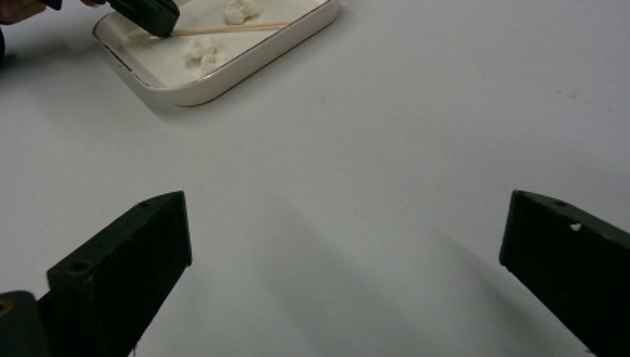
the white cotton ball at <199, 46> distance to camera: 20.9 cm
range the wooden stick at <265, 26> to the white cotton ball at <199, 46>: 4.9 cm
